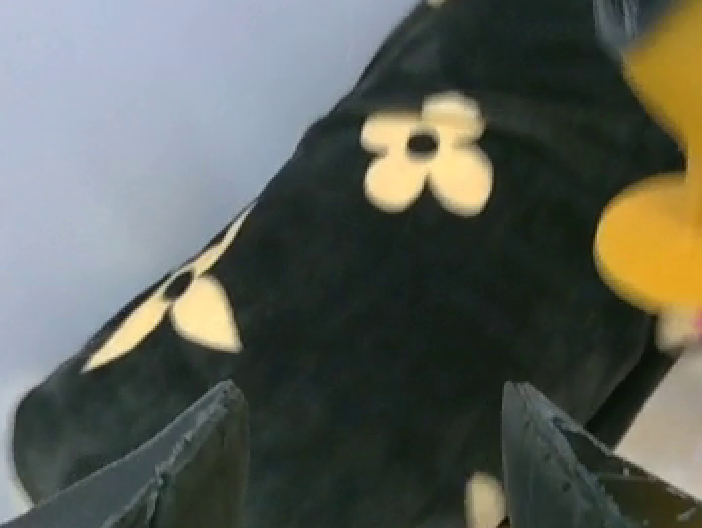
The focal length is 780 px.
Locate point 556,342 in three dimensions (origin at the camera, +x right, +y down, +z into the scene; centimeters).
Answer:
(13.1, 5.0, 48.9)

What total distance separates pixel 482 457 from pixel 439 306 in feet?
0.32

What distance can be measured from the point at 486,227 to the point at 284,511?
213mm

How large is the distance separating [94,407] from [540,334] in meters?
0.29

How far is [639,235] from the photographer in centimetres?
32.1

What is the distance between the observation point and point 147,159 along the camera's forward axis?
610mm

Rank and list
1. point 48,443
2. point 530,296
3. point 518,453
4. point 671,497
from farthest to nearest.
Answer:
point 48,443 → point 530,296 → point 518,453 → point 671,497

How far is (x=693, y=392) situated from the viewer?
53.9cm

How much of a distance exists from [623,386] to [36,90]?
465 mm

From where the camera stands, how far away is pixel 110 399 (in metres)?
0.51

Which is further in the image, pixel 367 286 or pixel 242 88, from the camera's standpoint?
pixel 242 88

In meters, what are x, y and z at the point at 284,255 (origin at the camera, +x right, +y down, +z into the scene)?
(-0.043, -0.005, 0.509)

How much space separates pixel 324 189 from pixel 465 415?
0.586 ft

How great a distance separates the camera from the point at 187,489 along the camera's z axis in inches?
3.94

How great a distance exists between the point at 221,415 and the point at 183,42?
1.728ft

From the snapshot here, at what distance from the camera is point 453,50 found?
563mm

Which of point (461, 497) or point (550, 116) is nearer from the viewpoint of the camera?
point (461, 497)

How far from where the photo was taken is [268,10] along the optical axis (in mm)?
637

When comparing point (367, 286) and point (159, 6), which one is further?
point (159, 6)

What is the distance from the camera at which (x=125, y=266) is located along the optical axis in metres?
0.62

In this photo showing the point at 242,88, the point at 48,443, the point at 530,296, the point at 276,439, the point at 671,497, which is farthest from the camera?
the point at 242,88

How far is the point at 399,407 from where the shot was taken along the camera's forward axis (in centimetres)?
45.5

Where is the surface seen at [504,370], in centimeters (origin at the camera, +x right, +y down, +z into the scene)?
(9.5, 6.6, 47.2)
